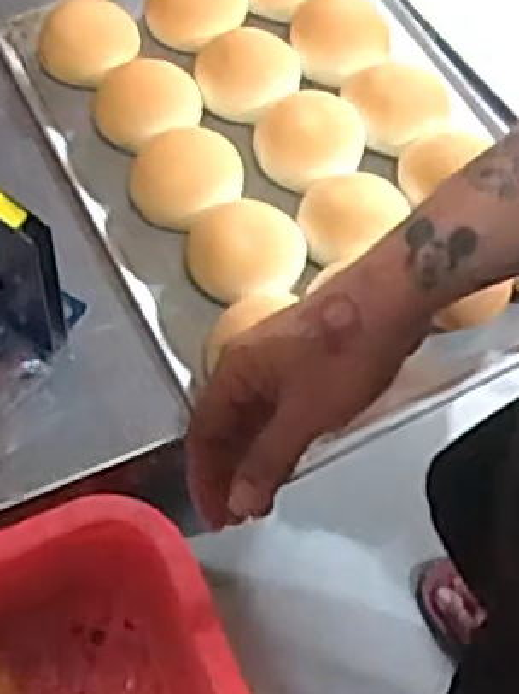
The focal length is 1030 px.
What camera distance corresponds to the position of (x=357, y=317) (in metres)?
0.483

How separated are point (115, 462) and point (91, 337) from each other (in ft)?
0.308

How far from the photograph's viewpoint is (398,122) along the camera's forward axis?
76.8 centimetres

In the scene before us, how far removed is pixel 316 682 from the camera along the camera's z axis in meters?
1.315

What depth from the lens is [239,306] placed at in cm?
70.6

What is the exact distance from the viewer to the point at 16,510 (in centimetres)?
66.2

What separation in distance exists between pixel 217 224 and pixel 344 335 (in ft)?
0.871

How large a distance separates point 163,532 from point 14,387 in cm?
13.3

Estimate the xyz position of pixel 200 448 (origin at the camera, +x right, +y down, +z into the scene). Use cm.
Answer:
(-2.9, 4.9, 51.5)

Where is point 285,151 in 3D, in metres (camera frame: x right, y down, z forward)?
(0.020, -0.146, 0.756)

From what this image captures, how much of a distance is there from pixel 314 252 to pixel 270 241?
3.5 cm

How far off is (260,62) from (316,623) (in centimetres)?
81.1

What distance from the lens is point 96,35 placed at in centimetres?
79.2

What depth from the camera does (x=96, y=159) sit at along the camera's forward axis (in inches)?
30.86

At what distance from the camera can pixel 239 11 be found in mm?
833

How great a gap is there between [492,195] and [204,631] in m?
0.328

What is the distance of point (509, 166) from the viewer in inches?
18.37

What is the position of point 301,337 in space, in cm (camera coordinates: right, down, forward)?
(2.0, -0.6, 49.6)
